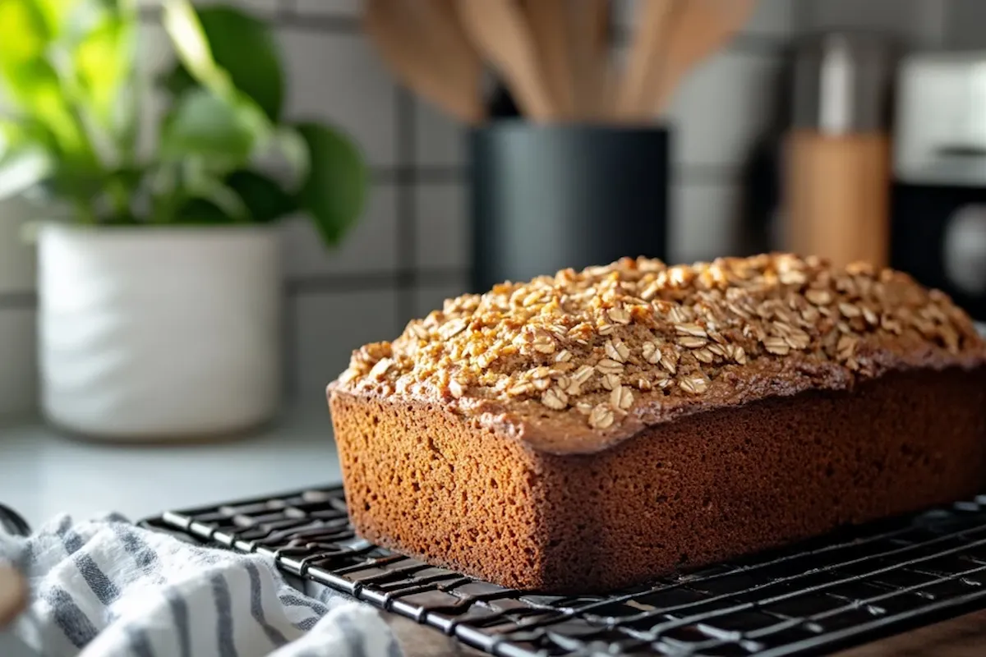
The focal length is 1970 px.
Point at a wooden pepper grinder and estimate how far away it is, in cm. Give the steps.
Position in the image: (839, 149)
Edge pixels: (837, 265), (843, 33)
Apparent size = √((843 − 837)² + (265 − 33)²) = 232 px
Actual size ≈ 16.4 cm
Distance = focal length × actual size / apparent size = 1970 × 16.4 / 232 = 139.3 cm
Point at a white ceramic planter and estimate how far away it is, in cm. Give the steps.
Position in the image: (158, 331)
Edge pixels: (39, 329), (278, 331)
Apparent size = √((278 − 39)² + (331 − 329)²) = 239 px
Actual size ≈ 13.6 cm
Distance = focal length × actual size / apparent size = 1970 × 13.6 / 239 = 112.1 cm
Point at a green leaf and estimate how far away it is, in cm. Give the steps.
Position in the image: (332, 181)
Edge pixels: (325, 126), (338, 242)
Apparent size = √((338 − 325)² + (242 − 126)²) = 117 px
Actual size ≈ 6.8 cm
Distance = focal length × actual size / apparent size = 1970 × 6.8 / 117 = 114.5 cm
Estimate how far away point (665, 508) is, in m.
0.873
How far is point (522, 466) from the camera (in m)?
0.842
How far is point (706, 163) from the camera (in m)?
1.462
